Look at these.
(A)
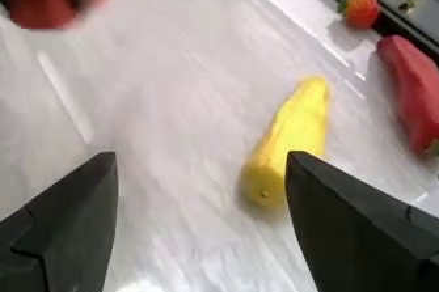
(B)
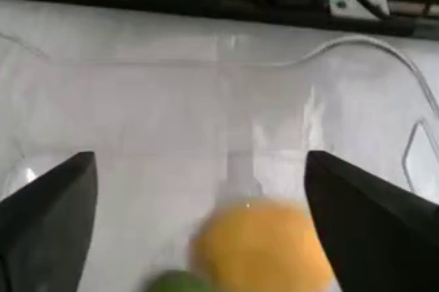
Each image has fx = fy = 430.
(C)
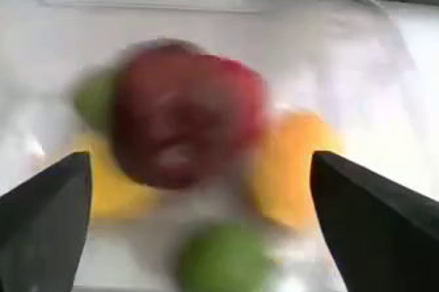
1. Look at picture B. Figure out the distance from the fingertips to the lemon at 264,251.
Around 11.7 centimeters to the lemon at 264,251.
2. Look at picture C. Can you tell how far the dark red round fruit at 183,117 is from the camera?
21.9 centimeters or so.
